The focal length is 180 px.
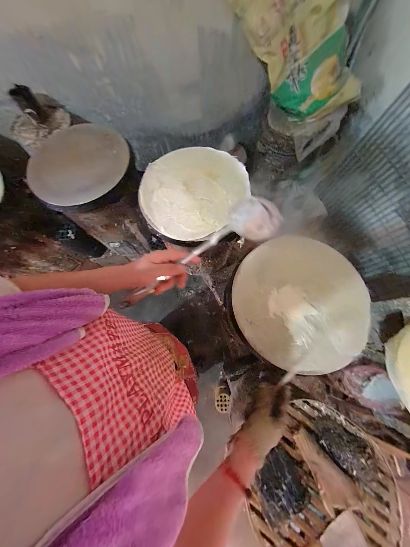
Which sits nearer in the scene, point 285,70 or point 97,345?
point 97,345

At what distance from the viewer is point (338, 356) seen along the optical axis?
46.1 cm

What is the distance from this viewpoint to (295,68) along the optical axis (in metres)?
0.89

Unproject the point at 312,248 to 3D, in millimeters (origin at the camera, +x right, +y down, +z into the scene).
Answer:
(320, -74, 530)

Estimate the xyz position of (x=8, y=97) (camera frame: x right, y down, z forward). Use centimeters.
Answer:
(-81.0, -72.7, 73.7)

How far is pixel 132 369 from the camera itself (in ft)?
0.83

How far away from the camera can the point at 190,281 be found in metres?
1.34

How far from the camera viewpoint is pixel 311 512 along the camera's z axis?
0.46 metres

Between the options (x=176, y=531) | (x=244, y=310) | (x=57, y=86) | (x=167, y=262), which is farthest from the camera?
(x=57, y=86)

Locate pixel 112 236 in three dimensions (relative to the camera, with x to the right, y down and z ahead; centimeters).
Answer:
(-43.1, -17.3, 82.7)

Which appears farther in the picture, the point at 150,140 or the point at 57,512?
the point at 150,140

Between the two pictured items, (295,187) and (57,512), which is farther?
(295,187)

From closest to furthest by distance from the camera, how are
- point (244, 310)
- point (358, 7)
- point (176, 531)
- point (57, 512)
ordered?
1. point (57, 512)
2. point (176, 531)
3. point (244, 310)
4. point (358, 7)

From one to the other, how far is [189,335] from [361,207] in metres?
1.42

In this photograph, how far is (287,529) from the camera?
1.438ft

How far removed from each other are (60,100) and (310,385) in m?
2.03

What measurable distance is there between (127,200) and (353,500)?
1.08 meters

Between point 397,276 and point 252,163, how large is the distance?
1.15 m

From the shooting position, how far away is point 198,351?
1240mm

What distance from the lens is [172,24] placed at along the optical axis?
1.904ft

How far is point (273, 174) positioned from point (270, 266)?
1.02 meters

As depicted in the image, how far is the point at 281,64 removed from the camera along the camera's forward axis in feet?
2.97

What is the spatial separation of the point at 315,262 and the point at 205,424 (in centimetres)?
107.7
